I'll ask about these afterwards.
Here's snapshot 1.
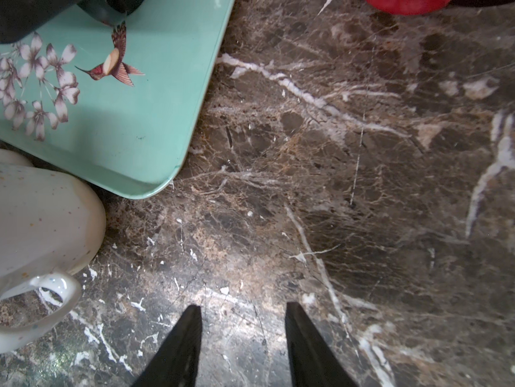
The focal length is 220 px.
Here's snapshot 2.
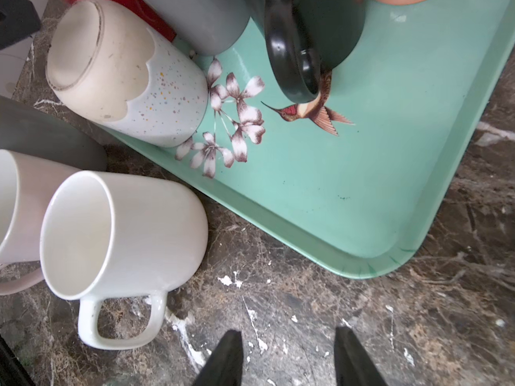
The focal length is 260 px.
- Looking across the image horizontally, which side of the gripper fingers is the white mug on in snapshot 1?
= left
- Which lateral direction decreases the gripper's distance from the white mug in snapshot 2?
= left
